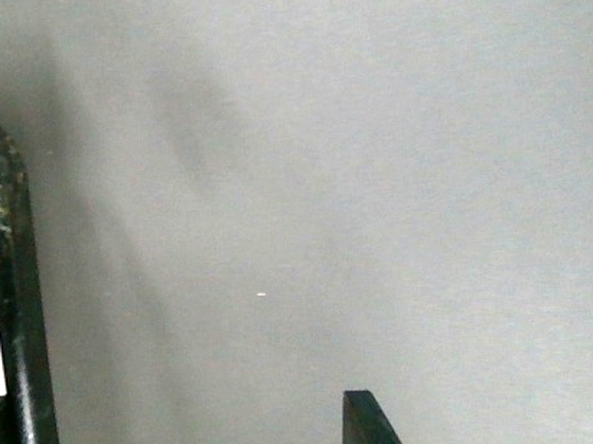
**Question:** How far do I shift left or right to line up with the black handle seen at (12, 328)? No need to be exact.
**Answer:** left 39 mm

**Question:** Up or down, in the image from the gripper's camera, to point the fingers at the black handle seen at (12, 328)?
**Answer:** up

